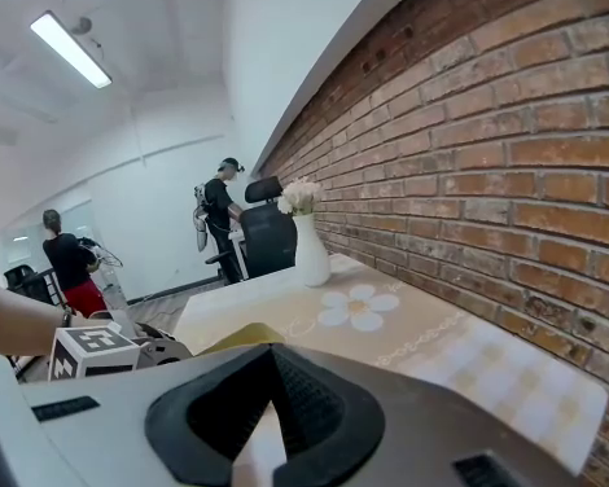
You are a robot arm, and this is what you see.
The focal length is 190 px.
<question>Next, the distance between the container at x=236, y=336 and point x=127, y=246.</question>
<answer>310 cm</answer>
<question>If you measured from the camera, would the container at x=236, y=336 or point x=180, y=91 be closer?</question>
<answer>the container at x=236, y=336</answer>
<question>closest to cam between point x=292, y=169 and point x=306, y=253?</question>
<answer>point x=306, y=253</answer>
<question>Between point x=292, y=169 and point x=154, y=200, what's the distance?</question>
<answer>220 cm</answer>
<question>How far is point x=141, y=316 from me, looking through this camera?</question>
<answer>193 cm</answer>
